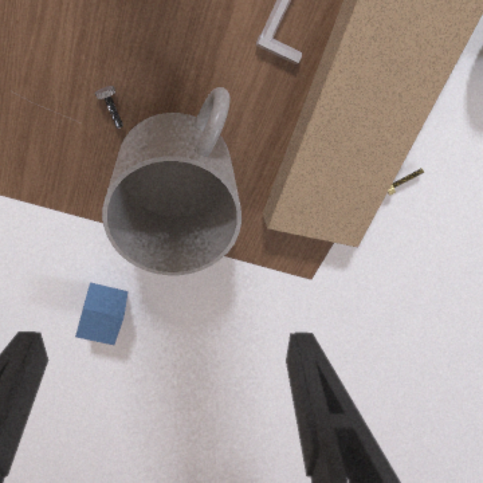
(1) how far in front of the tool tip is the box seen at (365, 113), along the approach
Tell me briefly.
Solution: Estimated 22.5 cm.
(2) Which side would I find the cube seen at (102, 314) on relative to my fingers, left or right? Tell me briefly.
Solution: Left for the cube seen at (102, 314).
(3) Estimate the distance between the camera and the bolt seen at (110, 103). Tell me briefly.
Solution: Its depth is about 32.7 cm.
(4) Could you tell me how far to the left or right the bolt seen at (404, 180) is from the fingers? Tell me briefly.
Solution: About 17.1 cm right, I think.
